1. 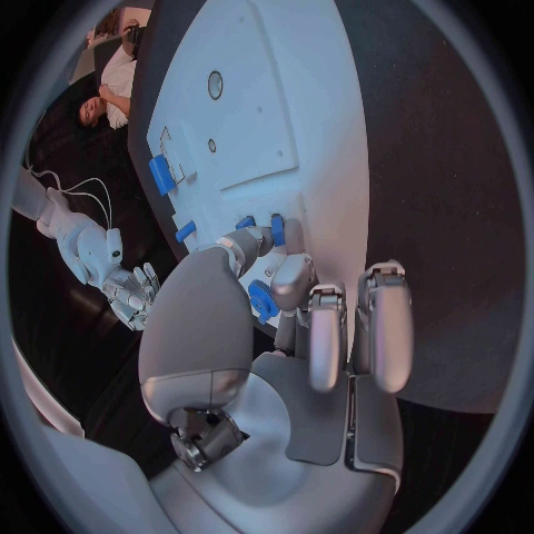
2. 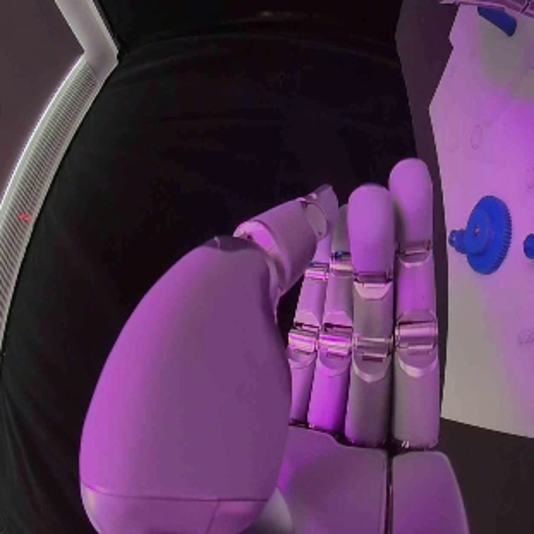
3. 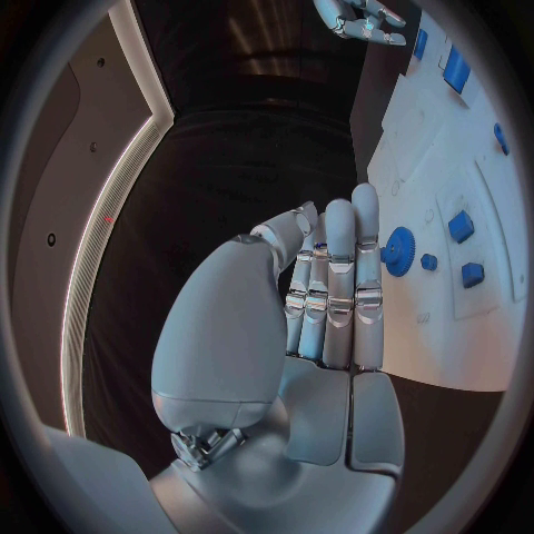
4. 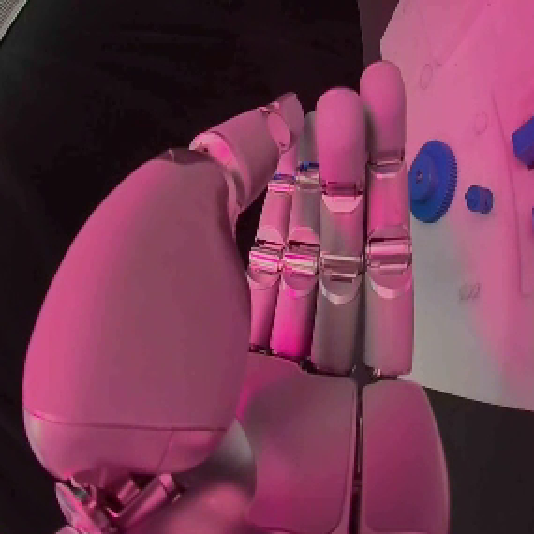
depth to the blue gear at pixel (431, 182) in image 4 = 19.3 cm
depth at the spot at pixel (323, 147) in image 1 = 8.7 cm
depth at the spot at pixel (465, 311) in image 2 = 19.4 cm
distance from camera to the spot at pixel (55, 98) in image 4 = 57.1 cm
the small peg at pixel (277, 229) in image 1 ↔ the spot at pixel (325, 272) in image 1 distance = 6.0 cm
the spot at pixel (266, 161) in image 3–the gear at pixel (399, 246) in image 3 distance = 80.9 cm
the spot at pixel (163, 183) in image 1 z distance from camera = 21.6 cm
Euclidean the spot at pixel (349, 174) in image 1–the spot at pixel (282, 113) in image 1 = 5.8 cm
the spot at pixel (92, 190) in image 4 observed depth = 56.0 cm
